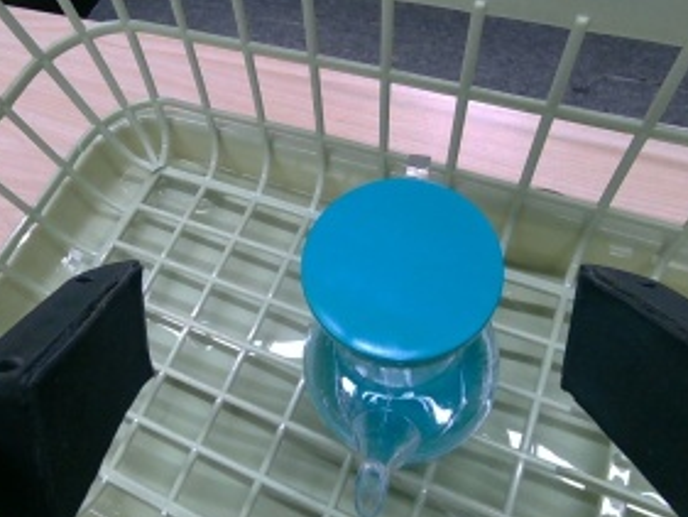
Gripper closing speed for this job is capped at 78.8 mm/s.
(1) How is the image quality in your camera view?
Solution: The picture is a little soft and grainy, with bright reflections on the shiny surfaces.
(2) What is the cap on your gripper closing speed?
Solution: 78.8 mm/s
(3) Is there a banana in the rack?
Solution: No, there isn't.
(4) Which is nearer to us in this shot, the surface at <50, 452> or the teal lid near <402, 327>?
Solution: the surface at <50, 452>
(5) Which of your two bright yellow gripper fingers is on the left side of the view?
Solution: Your fingers are black, not yellow; one is on each side.
